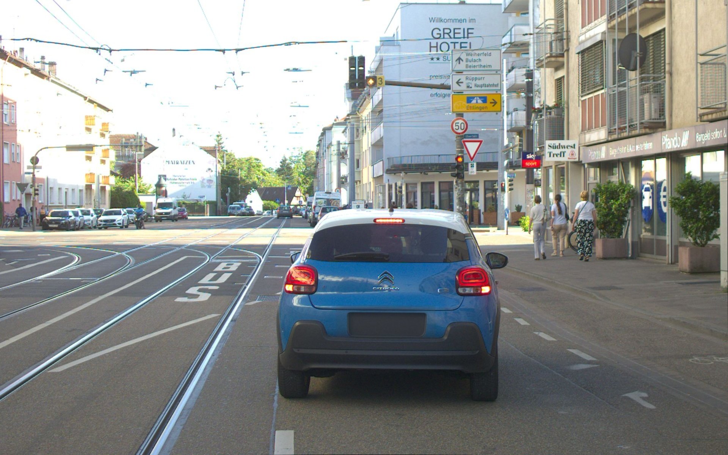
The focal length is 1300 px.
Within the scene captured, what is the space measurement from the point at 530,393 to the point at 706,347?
4008mm

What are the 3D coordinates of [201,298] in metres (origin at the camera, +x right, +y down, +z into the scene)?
(-2.51, 1.19, 20.37)

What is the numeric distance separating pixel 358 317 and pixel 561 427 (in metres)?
1.62

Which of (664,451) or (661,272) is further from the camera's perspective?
(661,272)

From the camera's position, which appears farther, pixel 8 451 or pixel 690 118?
pixel 690 118

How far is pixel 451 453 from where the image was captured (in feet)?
26.2

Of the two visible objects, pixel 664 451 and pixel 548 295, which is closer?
pixel 664 451

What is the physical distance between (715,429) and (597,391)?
2.08 metres

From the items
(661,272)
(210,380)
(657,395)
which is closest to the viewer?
(657,395)

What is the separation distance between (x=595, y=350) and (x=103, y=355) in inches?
205

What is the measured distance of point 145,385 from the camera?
10866mm

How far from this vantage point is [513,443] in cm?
833

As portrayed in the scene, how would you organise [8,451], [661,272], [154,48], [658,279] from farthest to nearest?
[154,48] > [661,272] > [658,279] > [8,451]

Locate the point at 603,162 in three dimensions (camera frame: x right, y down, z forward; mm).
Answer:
(6531, -1605, 35035)

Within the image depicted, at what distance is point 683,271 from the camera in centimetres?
2551

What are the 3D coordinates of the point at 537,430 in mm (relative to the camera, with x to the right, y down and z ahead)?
(1192, 1393, 8797)

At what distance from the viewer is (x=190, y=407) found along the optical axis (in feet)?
32.4

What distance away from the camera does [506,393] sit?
9.54 metres

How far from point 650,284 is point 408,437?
15405mm

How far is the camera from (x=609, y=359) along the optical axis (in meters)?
13.1

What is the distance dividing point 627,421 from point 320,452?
2468mm

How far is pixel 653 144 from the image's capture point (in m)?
29.3

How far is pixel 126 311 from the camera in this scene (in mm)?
18273
